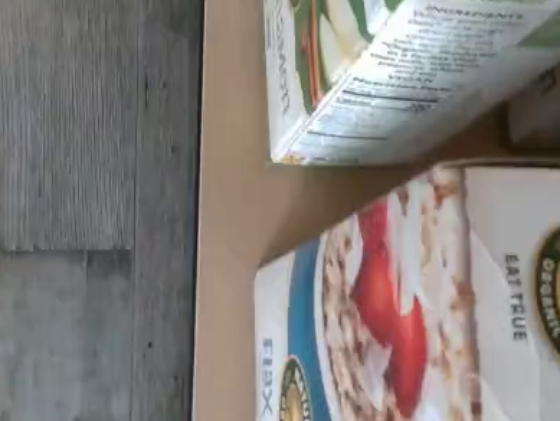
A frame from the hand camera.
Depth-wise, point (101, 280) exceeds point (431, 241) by 25.8 centimetres.
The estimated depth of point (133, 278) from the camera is 43.8 centimetres.
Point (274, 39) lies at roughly 34.8 centimetres from the camera.
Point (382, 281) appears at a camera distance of 20.8 centimetres.
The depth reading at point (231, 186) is 37.4 centimetres.
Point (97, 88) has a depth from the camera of 45.5 centimetres.
